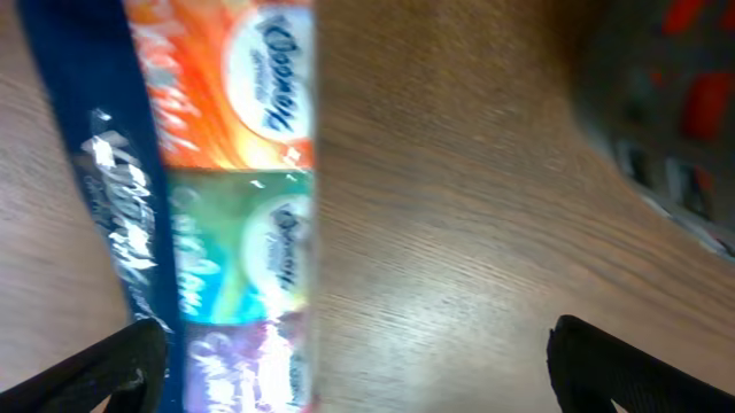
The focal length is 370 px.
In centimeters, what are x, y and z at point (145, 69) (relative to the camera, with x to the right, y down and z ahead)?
(-5.7, -3.6, 9.5)

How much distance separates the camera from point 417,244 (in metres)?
0.193

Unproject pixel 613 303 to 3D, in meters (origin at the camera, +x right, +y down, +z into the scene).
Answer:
(0.153, 0.060, 0.230)

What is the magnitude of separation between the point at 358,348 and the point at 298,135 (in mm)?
145

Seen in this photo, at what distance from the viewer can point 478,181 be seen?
0.184 metres

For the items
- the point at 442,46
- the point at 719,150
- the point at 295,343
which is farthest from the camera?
the point at 442,46

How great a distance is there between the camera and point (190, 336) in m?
0.124

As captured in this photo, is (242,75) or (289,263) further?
(289,263)

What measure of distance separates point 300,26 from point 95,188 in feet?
0.242

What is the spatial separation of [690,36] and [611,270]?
16.4 cm

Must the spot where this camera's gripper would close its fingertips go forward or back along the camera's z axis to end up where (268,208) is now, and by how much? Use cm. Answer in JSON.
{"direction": "forward", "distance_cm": 2.0}

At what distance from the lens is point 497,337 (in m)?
0.227

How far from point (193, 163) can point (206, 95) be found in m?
0.019

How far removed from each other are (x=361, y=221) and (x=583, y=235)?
126 mm

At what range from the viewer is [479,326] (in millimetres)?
221

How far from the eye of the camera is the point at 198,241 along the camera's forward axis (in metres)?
0.112

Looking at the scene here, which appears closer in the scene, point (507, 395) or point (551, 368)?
point (551, 368)

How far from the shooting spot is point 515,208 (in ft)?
0.634

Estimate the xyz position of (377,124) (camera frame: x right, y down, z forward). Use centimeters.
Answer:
(0.4, -3.7, 16.6)

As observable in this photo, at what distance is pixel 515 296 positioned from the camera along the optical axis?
216mm

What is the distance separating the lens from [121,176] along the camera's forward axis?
10.2 centimetres

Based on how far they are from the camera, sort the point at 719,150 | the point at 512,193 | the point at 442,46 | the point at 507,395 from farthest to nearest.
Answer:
the point at 507,395, the point at 512,193, the point at 442,46, the point at 719,150

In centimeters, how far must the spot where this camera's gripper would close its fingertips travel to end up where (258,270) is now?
4.4

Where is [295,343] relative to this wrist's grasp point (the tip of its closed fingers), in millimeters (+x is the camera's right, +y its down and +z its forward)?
(-26, 16, 41)

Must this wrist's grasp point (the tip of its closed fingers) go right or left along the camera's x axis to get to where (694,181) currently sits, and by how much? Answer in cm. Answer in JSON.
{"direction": "right", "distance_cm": 8.3}

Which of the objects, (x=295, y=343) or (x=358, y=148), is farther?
(x=358, y=148)
